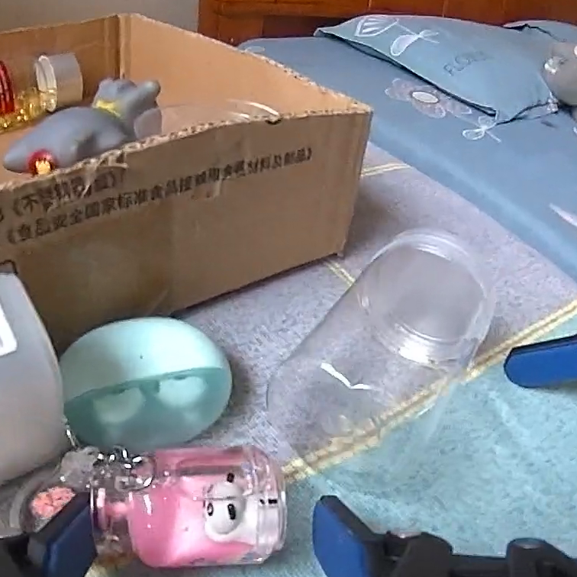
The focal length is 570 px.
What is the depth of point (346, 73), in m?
0.837
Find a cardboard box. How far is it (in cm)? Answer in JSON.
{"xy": [163, 225], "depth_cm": 19.0}
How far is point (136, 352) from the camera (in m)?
0.185
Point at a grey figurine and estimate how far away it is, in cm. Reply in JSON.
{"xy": [70, 136], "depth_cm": 21.9}
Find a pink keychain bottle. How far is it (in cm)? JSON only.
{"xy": [180, 507], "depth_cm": 13.9}
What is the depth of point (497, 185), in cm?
60.0
